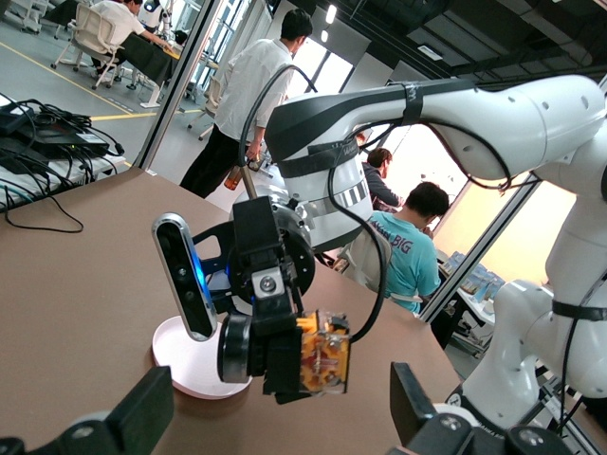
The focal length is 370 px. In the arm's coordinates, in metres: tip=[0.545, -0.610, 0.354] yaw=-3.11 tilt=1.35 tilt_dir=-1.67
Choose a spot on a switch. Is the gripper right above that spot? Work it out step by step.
Switch: pixel (322, 355)
Where the gripper would land: below the image
Error right in the image ~ 0.063 m
Error up in the image ~ 0.115 m
Image right, in the arm's axes = (cos(yaw), sin(yaw)) = (cos(-3.11), sin(-3.11)) = (-1.000, -0.032)
Image up, in the arm's axes = (-sin(yaw), cos(yaw)) = (0.032, -1.000)
Move = error right * image right + error up * image up = 0.063 * (-1.000, -0.032) + 0.115 * (0.032, -1.000) = (-0.059, -0.117) m
Goal = tip + move = (0.545, -0.610) + (-0.059, -0.117) = (0.486, -0.727) m
Distance to move = sqrt((-0.059)**2 + (-0.117)**2) = 0.131 m
Lined up (within 0.02 m)? 0.131 >= 0.02, so no
